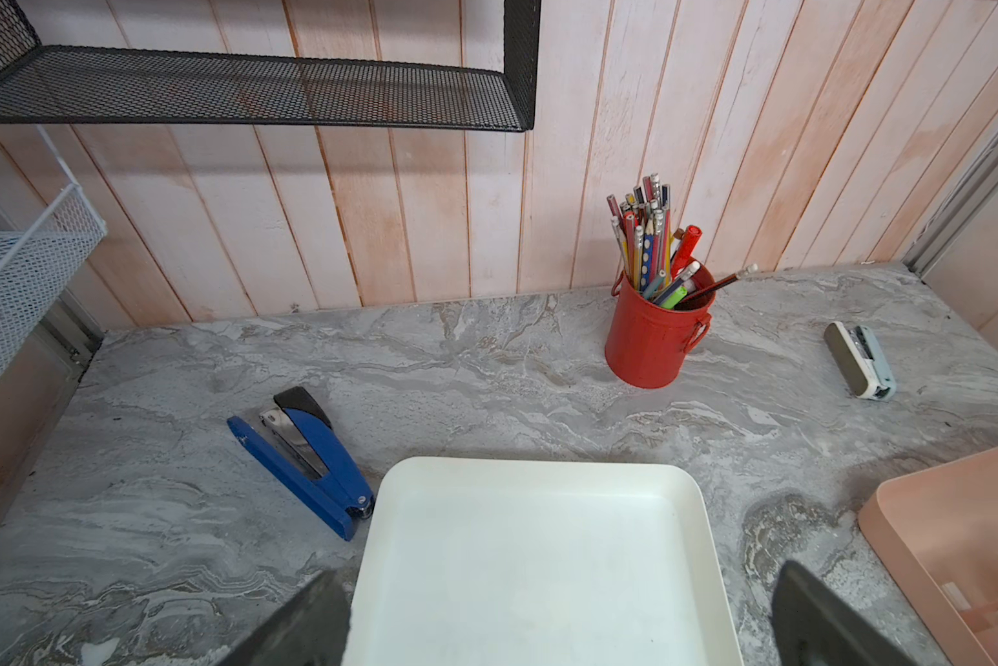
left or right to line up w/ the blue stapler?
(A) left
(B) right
A
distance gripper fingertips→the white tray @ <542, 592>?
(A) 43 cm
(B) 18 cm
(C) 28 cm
C
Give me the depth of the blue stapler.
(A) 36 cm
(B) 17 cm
A
